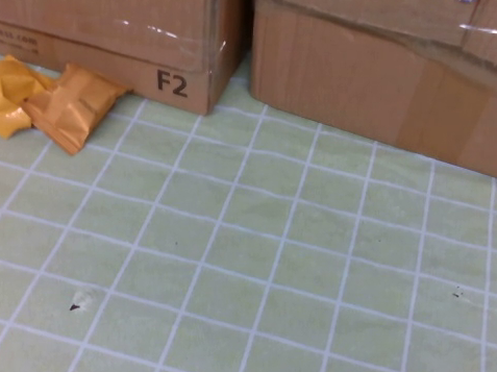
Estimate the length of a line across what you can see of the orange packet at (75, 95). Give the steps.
True size ≈ 6.4 cm
Edge pixels: (46, 133), (93, 72)
Apparent size = √((93 - 46)² + (133 - 72)²) = 77 px
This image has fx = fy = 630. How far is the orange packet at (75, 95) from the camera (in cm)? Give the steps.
Distance = focal length × true size / apparent size = 630 × 6.4 / 77 = 52.4 cm
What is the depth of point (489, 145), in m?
0.493
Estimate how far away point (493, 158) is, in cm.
50.2
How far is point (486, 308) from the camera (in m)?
0.437
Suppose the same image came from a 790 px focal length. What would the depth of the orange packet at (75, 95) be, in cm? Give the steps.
Distance = focal length × true size / apparent size = 790 × 6.4 / 77 = 65.7 cm
